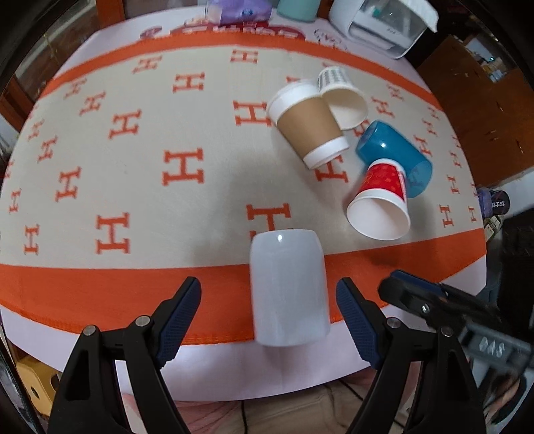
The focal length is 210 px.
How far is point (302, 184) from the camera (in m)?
0.23
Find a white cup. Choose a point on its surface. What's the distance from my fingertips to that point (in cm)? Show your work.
Where the fingertips would meet: pixel (265, 280), depth ≈ 13.1 cm
White cup: pixel (288, 273), depth ≈ 14.9 cm
Forward = object depth - fingertip depth = 14.9 - 13.1 = 1.8 cm
Right of the fingertips ≈ 1.7 cm
Down from the fingertips ≈ 0.0 cm
Straight-line distance = √(forward² + right² + down²) = √(1.8² + 1.7² + 0.0²) = 2.5 cm
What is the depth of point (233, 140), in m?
0.22
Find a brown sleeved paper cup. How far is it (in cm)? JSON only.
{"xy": [304, 119], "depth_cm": 18.4}
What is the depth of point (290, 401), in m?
0.19
